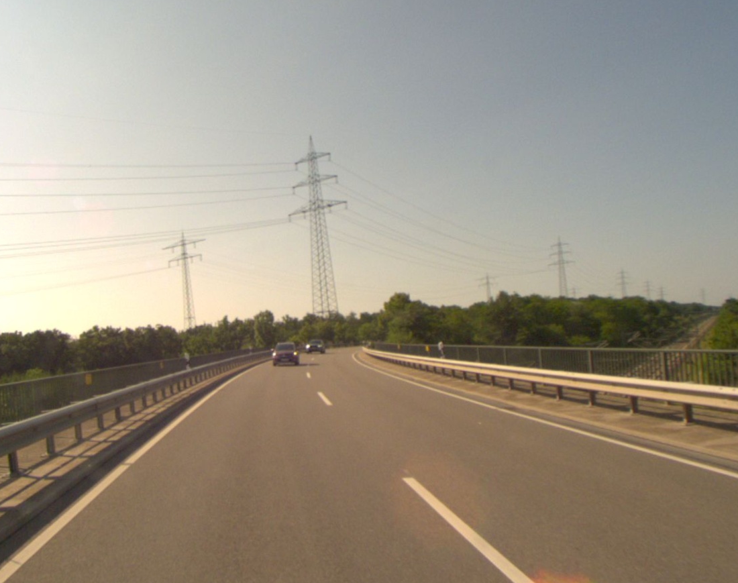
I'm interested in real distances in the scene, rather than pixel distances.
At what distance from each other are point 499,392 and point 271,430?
25.3 feet

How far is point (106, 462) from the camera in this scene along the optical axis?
7.75 meters

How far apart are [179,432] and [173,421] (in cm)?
150

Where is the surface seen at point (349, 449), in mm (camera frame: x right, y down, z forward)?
(-373, 2380, 9258)

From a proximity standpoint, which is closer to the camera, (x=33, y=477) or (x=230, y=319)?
(x=33, y=477)

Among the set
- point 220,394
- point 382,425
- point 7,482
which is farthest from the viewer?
point 220,394

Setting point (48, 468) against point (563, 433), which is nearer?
point (48, 468)

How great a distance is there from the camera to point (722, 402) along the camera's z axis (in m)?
8.74

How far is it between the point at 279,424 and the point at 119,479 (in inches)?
202

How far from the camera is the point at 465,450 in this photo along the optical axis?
31.1 ft

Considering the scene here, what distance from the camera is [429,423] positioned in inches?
471

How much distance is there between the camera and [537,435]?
10665 mm

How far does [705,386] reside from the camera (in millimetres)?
11157

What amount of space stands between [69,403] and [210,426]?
2875 mm

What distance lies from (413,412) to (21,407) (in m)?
8.23

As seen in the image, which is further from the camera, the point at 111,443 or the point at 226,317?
the point at 226,317

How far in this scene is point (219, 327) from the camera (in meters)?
67.2

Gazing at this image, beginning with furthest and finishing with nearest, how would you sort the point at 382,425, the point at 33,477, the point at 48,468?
the point at 382,425
the point at 48,468
the point at 33,477

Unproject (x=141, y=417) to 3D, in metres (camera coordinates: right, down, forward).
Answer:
(-5.17, 2.80, 12.84)

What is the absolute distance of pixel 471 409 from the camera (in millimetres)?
14139

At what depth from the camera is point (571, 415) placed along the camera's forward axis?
12.5m

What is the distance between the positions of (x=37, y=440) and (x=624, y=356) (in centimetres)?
1108

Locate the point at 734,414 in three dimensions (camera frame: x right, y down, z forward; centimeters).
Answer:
(440, 157, 866)
